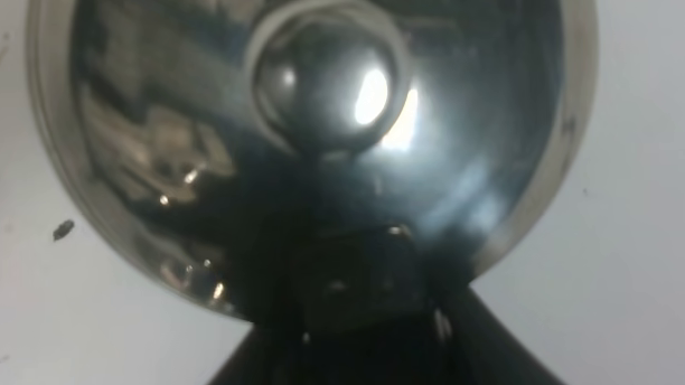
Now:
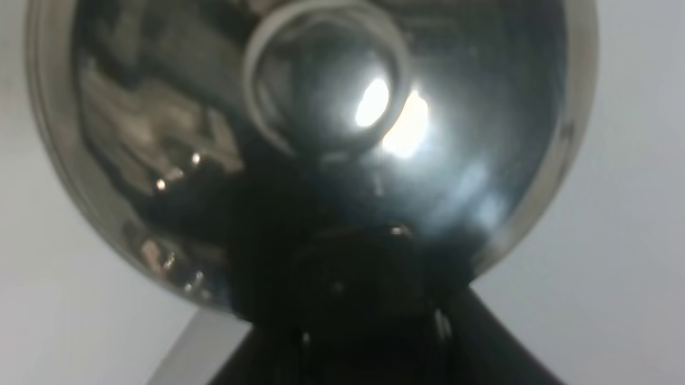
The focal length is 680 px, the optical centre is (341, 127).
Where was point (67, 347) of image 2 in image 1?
[155, 359]
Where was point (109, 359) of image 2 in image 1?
[196, 368]
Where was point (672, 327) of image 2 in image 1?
out of view
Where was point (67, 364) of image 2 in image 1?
[157, 375]
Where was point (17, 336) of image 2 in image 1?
[107, 352]
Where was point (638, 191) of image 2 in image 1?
out of view
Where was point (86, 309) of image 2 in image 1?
[170, 321]
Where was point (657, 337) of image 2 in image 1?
out of view
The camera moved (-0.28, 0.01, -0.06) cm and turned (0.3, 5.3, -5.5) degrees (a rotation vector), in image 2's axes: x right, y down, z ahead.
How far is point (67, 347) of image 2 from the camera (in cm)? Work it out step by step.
Same point in image 1: (155, 359)
Lens distortion: small
With the camera's turn undone = (155, 359) rotated by (-0.3, -5.3, 5.5) degrees = (62, 348)
Parallax in x = 62 - 67 = -5 px, too small to triangulate
Estimated depth ≈ 36.1 cm
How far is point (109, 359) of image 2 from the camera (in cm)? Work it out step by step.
Same point in image 1: (196, 368)
Lens distortion: small
With the camera's turn undone = (196, 368) rotated by (-0.3, -5.3, 5.5) degrees = (105, 360)
Parallax in x = 105 - 109 = -4 px, too small to triangulate
Estimated depth ≈ 40.8 cm
